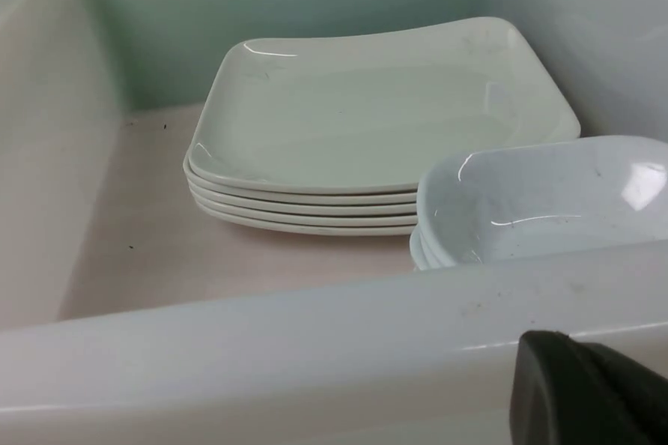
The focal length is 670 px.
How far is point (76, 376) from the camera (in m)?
0.15
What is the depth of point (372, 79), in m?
0.53
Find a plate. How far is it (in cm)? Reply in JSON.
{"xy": [336, 113], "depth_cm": 49.7}
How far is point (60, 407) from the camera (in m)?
0.14
